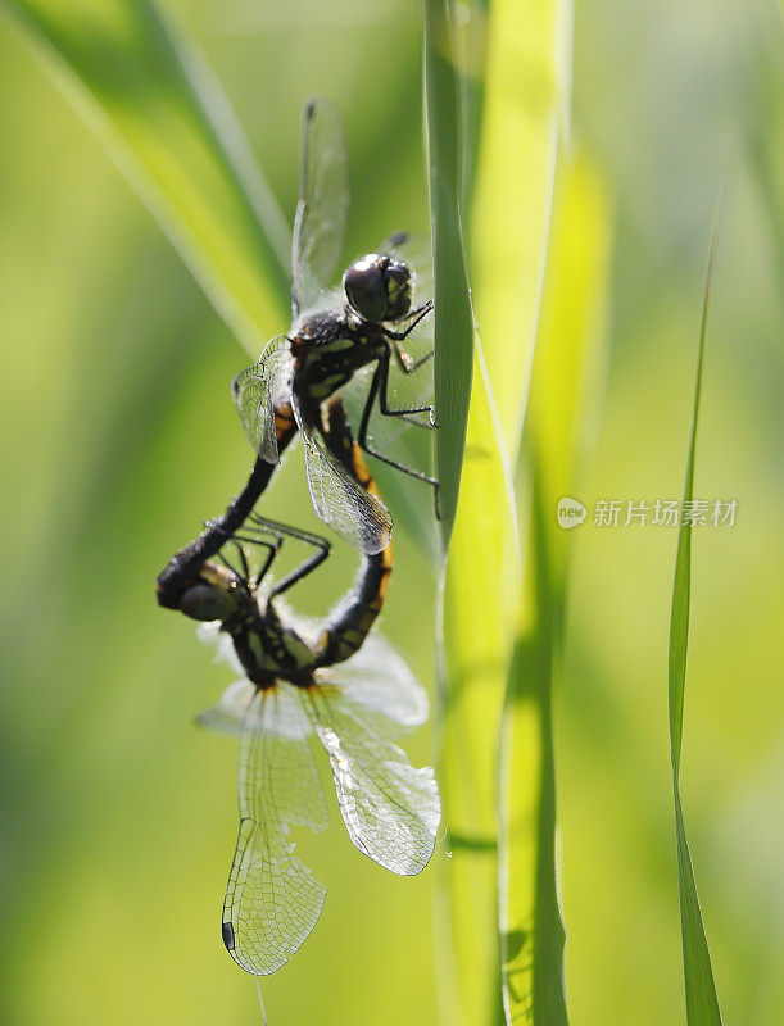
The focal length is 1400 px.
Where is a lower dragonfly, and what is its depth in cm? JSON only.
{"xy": [302, 707], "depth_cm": 12.4}
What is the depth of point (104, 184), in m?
0.131
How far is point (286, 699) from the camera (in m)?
0.124
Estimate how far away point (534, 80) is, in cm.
8.2
